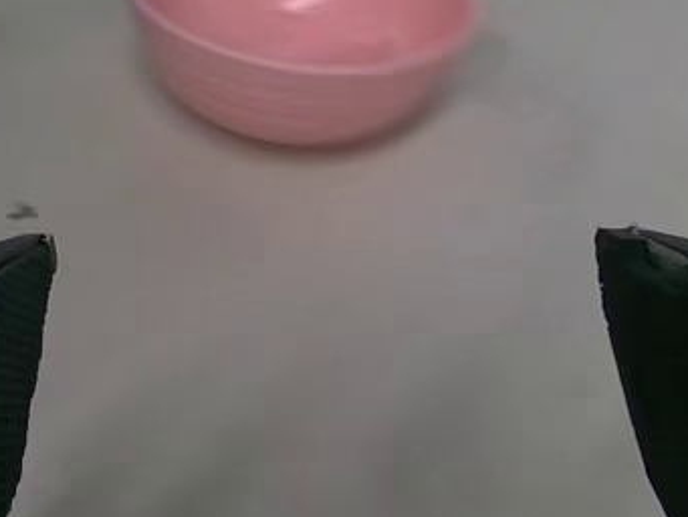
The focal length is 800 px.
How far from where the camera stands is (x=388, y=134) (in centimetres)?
31.4

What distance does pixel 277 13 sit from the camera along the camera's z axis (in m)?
0.331

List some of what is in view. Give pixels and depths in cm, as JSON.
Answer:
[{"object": "pink bowl", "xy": [295, 13], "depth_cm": 33.3}]

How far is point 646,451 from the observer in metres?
0.094

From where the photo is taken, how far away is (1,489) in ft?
0.267

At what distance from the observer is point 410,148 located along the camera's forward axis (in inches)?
12.28

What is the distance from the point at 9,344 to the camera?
8.4 cm

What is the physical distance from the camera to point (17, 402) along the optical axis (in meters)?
0.086

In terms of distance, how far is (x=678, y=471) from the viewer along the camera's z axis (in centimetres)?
8.6
